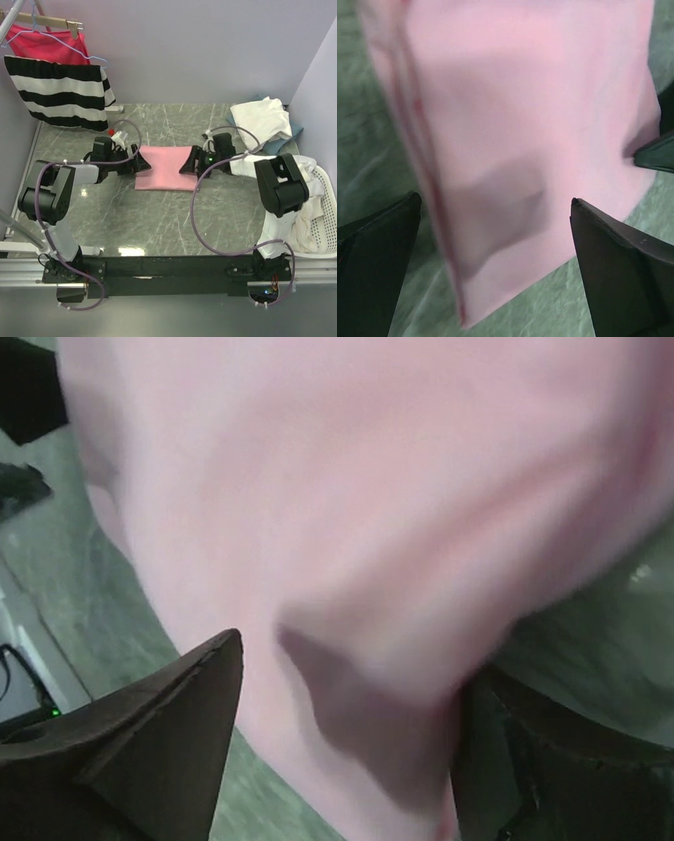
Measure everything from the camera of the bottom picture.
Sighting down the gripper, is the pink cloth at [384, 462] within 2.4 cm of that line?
no
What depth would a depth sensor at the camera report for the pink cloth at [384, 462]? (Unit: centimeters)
12.0
